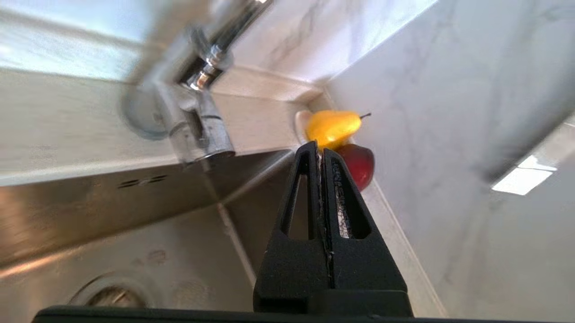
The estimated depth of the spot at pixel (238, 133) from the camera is 15.9 inches.
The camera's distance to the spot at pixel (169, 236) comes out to 18.5 inches.
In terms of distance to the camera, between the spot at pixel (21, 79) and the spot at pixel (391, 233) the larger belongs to the spot at pixel (391, 233).
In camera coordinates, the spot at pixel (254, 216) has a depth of 22.1 inches.
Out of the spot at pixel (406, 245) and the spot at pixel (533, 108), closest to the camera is the spot at pixel (533, 108).
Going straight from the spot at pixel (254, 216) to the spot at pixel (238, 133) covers 8.4 inches.
